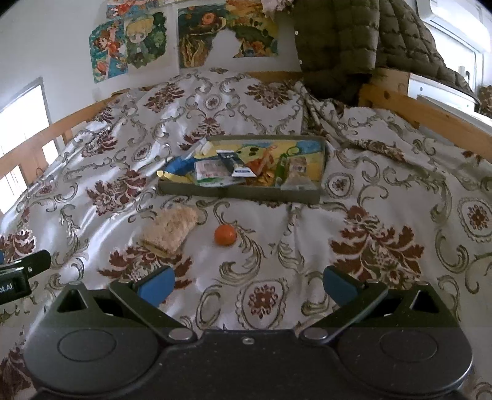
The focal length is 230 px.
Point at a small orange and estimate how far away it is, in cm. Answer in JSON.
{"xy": [225, 234], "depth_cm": 35.9}
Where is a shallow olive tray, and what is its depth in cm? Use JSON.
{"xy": [240, 194], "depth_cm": 44.4}
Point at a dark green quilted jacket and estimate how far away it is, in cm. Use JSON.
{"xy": [353, 40], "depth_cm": 54.3}
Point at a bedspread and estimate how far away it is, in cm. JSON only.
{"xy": [384, 190], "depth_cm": 37.8}
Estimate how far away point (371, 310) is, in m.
0.066
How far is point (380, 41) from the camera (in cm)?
55.2
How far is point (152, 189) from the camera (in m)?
0.495
